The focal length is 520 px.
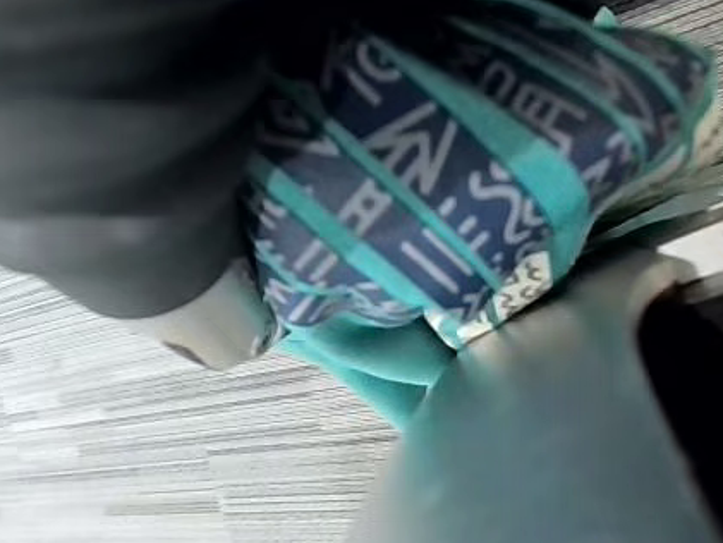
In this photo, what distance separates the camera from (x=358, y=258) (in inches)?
2.69

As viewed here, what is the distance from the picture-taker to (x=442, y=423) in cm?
9.3

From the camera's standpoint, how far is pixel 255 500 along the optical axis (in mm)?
797

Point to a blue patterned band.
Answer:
[426, 207]

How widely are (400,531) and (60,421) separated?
41.56 inches

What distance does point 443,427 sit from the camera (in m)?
0.093

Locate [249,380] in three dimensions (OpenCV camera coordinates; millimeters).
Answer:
(-168, 165, 769)

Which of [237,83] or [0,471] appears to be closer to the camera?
[237,83]

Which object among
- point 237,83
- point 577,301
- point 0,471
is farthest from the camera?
point 0,471

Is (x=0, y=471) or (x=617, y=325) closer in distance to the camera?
(x=617, y=325)

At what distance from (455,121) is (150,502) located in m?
0.997

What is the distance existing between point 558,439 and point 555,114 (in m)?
0.043

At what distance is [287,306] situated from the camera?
7.7 centimetres

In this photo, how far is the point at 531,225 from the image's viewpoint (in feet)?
0.217

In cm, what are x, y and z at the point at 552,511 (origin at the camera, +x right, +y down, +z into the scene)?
(2.4, 3.0, 6.3)

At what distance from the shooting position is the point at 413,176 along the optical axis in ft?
0.210

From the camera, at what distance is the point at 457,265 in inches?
2.67

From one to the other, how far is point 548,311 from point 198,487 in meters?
0.884
